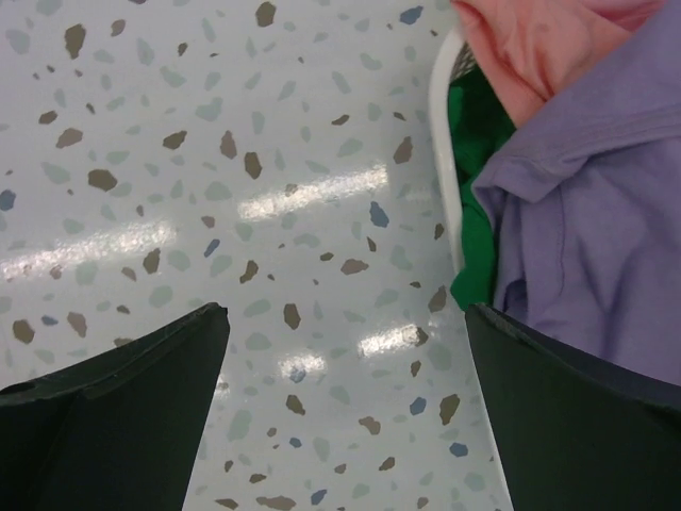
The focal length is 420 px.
Who is nearer to the camera, the lavender located at 596,225 or the green t-shirt located at 477,148?
The lavender.
How much distance separates the camera from point 351,220?
32.5 cm.
Is the salmon-pink located at 532,48 nearer to the point the photo was taken from than point 262,77? True or false?
True.
What's the difference between how far point 394,229 is and how far point 176,359 is from the camera?
22.0 cm.
